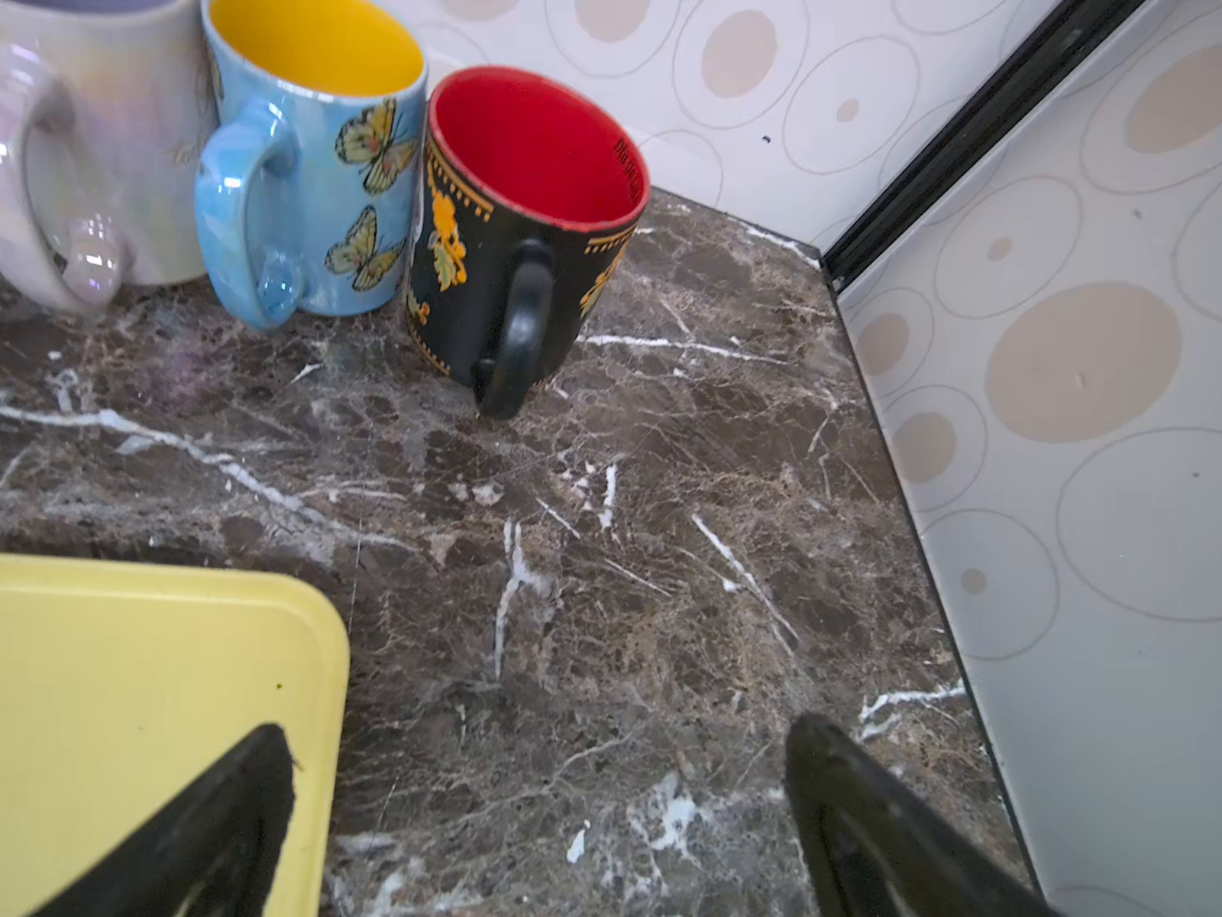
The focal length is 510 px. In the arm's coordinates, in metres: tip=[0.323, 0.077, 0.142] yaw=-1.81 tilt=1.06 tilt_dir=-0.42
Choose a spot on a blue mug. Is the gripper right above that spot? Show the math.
Blue mug: at (316, 198)
Going straight down, the gripper lands at: (434, 775)
Error right in the picture ~ -0.081 m
Error up in the picture ~ 0.194 m
Picture right, in the arm's axes = (cos(yaw), sin(yaw)) = (cos(-1.81), sin(-1.81)) = (-0.237, -0.972)
Picture up, in the arm's axes = (-sin(yaw), cos(yaw)) = (0.972, -0.237)
Move = error right * picture right + error up * picture up = -0.081 * (-0.237, -0.972) + 0.194 * (0.972, -0.237) = (0.208, 0.033) m
Target = tip + move = (0.323, 0.077) + (0.208, 0.033) = (0.531, 0.110) m
Distance to move = sqrt(0.208**2 + 0.033**2) = 0.211 m
Lined up (within 0.02 m)? 0.211 >= 0.02, so no
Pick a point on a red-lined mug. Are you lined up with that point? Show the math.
Red-lined mug: at (522, 238)
Going straight down, the gripper lands at: (434, 775)
Error right in the picture ~ 0.003 m
Error up in the picture ~ 0.173 m
Picture right, in the arm's axes = (cos(yaw), sin(yaw)) = (cos(-1.81), sin(-1.81)) = (-0.237, -0.972)
Picture up, in the arm's axes = (-sin(yaw), cos(yaw)) = (0.972, -0.237)
Move = error right * picture right + error up * picture up = 0.003 * (-0.237, -0.972) + 0.173 * (0.972, -0.237) = (0.167, -0.044) m
Target = tip + move = (0.323, 0.077) + (0.167, -0.044) = (0.490, 0.033) m
Distance to move = sqrt(0.167**2 + (-0.044)**2) = 0.173 m
Lined up (within 0.02 m)? 0.173 >= 0.02, so no
